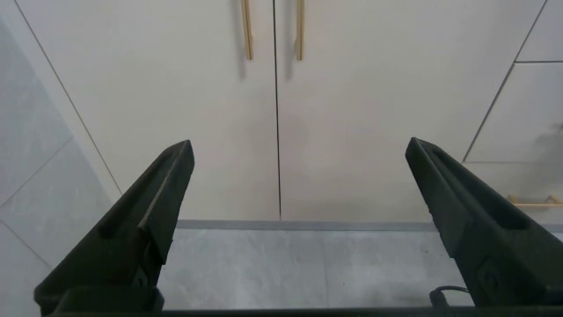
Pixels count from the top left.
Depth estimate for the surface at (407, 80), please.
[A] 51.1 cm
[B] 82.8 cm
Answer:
A
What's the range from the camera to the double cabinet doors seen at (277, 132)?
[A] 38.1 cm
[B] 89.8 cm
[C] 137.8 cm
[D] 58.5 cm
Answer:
D
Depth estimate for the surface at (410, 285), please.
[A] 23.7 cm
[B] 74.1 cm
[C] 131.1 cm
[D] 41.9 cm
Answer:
B
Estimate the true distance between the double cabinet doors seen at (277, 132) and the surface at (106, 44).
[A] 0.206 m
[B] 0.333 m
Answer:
B
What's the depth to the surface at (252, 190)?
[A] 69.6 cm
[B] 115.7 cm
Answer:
A
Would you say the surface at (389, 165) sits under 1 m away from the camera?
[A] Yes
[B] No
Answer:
A
